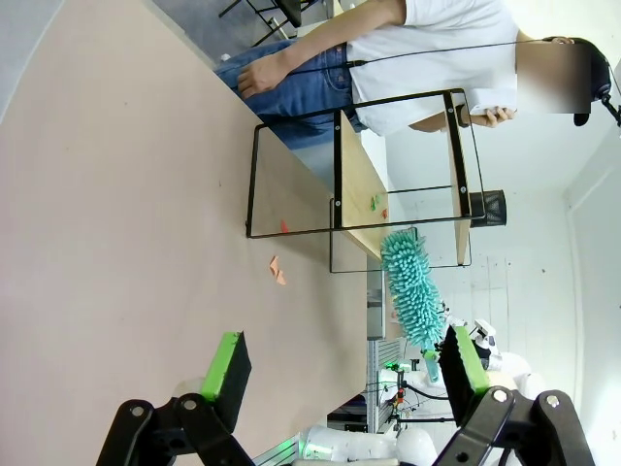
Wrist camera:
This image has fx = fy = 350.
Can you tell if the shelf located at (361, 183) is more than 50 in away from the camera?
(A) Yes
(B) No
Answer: (B) No
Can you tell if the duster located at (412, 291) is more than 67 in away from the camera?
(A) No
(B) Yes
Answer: (A) No
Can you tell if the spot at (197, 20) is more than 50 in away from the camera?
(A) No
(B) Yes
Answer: (B) Yes
